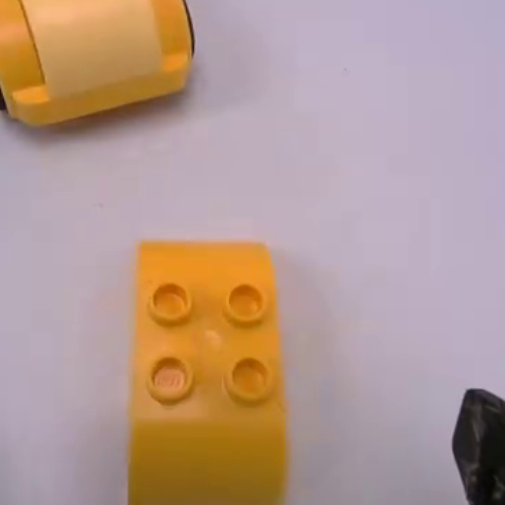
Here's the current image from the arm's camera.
How far away from the fingertips is the car near (76, 0)? No need to be exact.
Answer:
4 inches
Camera distance of the four-studded block near (210, 376)? No need to be exact.
Answer:
4 inches
